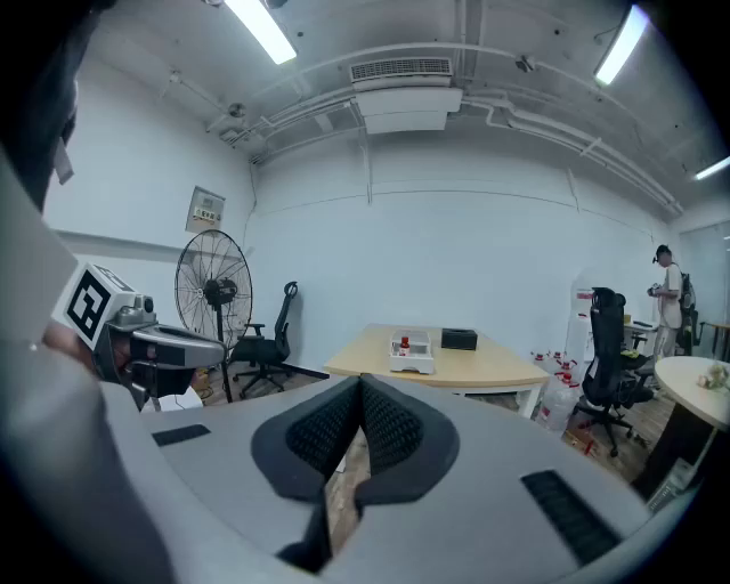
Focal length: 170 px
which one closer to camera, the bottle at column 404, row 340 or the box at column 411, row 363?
box

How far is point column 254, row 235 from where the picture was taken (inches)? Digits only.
82.4

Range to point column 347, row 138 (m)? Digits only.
1.755

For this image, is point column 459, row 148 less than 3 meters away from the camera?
Yes

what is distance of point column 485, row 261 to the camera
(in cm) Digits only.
142.9

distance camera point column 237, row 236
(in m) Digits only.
1.909

